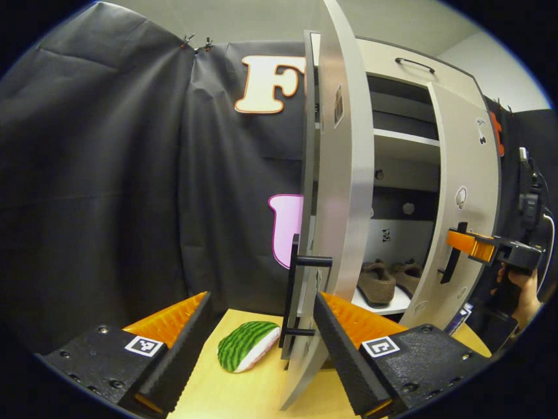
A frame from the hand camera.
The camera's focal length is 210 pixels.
1. Say the depth of the spot at (390, 133).
35.6 cm
2. Say the depth of the spot at (346, 303).
11.9 cm
3. Say the depth of the spot at (359, 126).
11.2 cm
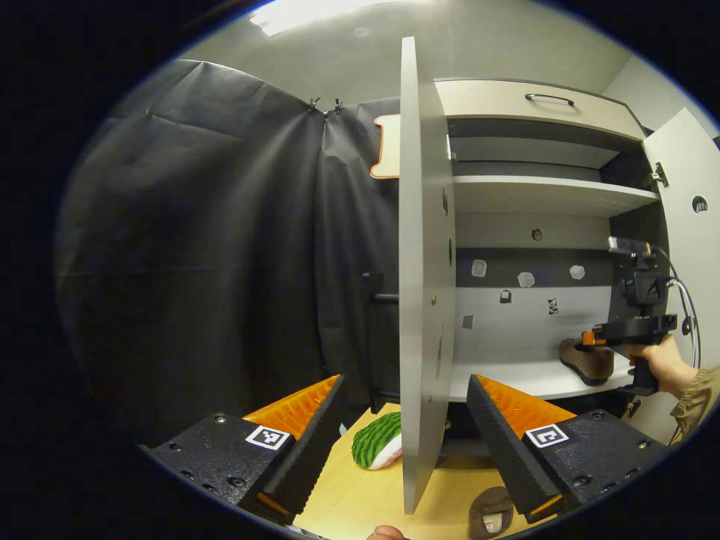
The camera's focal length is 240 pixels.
4. Say the depth of the spot at (427, 372).
15.1 cm
5. Say the depth of the spot at (506, 364).
45.1 cm
6. Say the depth of the spot at (329, 330).
73.2 cm
